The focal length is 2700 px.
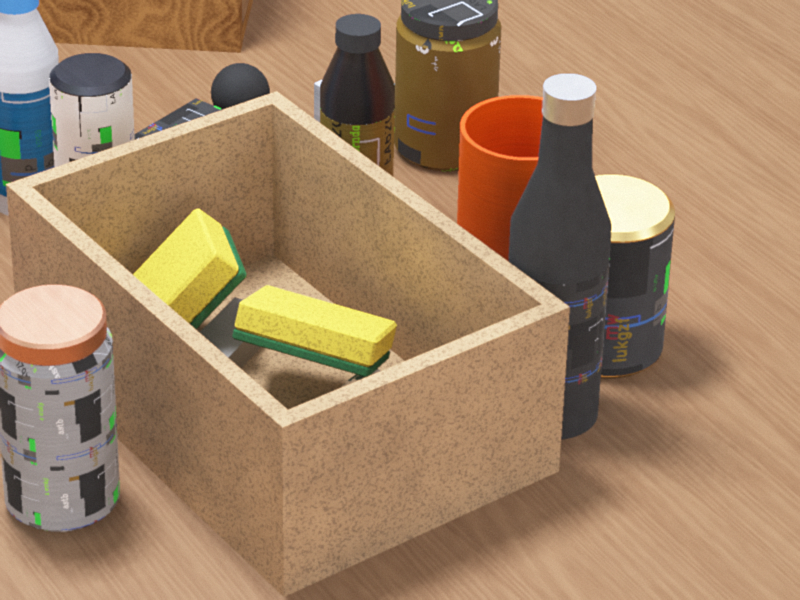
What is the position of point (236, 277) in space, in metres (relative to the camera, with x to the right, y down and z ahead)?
(-0.101, -0.014, 1.661)

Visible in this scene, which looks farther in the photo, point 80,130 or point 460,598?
point 80,130

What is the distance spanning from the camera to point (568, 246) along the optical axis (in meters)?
1.568

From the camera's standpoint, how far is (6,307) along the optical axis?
4.978 feet

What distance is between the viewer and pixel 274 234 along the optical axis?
1.794m

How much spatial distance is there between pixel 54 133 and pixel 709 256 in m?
0.445

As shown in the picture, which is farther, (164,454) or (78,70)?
(78,70)

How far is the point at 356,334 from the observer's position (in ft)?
5.270

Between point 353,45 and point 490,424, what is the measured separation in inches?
12.45

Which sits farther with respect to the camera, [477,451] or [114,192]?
[114,192]

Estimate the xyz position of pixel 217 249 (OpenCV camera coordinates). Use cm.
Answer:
(-11.2, -3.1, 165.7)

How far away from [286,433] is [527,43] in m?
0.674

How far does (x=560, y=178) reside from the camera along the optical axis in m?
1.557

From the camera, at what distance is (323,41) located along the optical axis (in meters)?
2.053

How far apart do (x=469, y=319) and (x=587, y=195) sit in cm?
11.6

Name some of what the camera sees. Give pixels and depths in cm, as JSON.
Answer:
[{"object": "sponge", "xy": [315, 330], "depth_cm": 161.0}, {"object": "jar", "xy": [57, 409], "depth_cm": 150.9}]

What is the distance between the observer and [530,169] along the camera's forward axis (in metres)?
1.706

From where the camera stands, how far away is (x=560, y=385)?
1583mm
